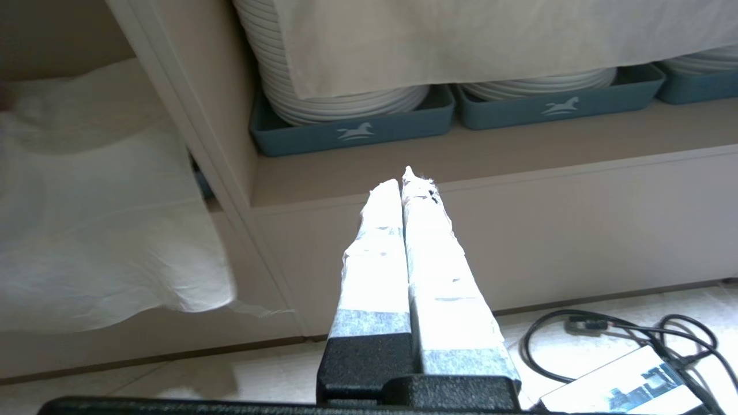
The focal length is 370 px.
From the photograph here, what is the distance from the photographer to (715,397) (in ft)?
1.866

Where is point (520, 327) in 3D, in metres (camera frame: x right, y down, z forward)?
(0.278, 0.218, 0.694)

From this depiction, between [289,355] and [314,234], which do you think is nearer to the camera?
[314,234]

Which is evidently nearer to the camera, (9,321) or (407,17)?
(407,17)

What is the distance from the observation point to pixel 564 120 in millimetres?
475

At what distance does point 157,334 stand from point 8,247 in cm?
25.9

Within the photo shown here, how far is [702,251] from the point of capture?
617 millimetres

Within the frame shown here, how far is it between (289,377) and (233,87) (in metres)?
0.501

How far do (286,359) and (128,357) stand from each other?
10.67 inches

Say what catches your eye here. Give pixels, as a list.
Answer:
- black cable [591, 320]

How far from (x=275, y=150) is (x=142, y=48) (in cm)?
19.5

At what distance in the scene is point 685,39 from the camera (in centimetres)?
41.2

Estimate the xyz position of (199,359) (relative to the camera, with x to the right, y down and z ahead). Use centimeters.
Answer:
(-32.4, 27.8, 68.8)

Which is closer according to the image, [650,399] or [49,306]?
[49,306]

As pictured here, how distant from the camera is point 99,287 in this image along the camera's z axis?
0.431 m

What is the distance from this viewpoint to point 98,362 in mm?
644

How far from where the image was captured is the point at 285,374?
66.2 cm

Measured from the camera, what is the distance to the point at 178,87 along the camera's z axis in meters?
0.305
